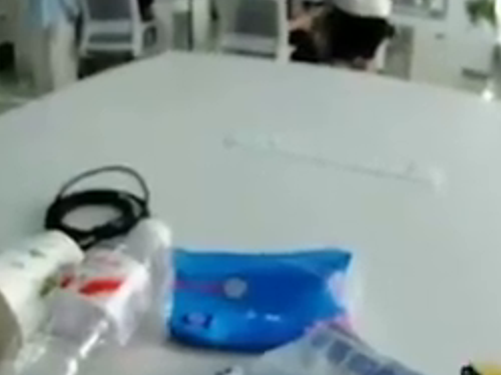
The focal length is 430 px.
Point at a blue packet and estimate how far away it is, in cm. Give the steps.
Location: (237, 301)
Endpoints: (173, 300), (341, 300)
Size in the image = 341 - 173 = 168 px
Real size ≈ 12.2 cm
Depth = focal length * real size / size in the image = 430 * 12.2 / 168 = 31.2 cm
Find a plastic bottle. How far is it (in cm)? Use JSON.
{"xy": [113, 295], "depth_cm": 25.6}
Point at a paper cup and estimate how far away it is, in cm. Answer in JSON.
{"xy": [3, 291], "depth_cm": 23.6}
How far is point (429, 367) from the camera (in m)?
0.248
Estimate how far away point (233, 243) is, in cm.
38.8
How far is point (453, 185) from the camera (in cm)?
48.5
